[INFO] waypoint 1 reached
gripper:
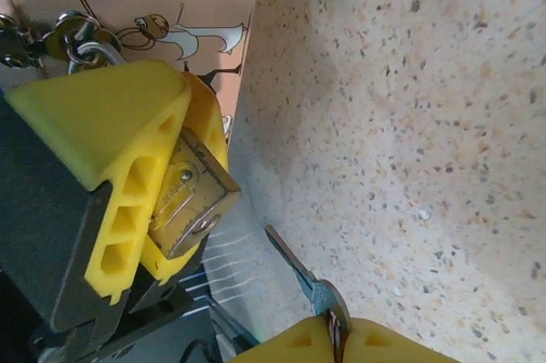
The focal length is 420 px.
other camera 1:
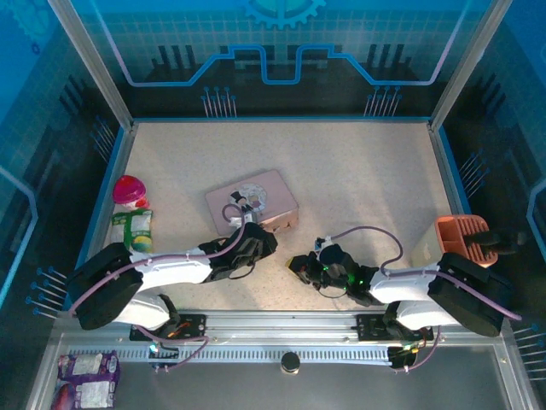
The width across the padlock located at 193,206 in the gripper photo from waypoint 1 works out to 1.9 cm.
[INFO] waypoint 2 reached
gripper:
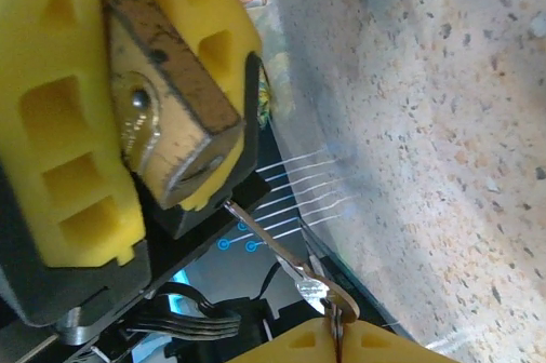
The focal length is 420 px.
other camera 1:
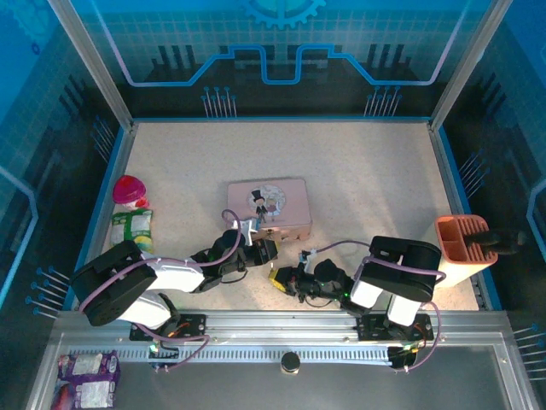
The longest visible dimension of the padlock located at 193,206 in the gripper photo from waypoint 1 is 3.2 cm.
